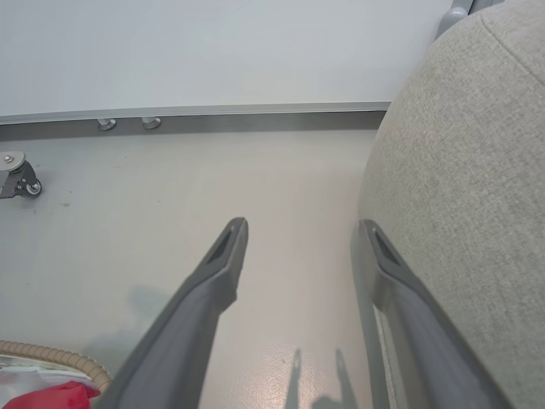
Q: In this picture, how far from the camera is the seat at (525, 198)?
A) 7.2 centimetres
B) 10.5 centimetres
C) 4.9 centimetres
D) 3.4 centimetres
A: B) 10.5 centimetres
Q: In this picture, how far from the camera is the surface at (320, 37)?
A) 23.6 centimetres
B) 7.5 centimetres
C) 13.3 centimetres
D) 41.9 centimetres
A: D) 41.9 centimetres
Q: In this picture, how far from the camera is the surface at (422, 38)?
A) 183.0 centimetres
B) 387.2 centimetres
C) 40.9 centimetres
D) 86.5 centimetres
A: C) 40.9 centimetres
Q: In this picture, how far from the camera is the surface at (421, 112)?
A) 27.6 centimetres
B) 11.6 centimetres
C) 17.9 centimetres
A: C) 17.9 centimetres
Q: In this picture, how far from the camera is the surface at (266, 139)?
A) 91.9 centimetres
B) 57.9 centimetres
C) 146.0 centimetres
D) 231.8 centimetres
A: B) 57.9 centimetres
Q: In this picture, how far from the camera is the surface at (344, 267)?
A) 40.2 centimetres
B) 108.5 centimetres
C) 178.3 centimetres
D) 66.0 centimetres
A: A) 40.2 centimetres
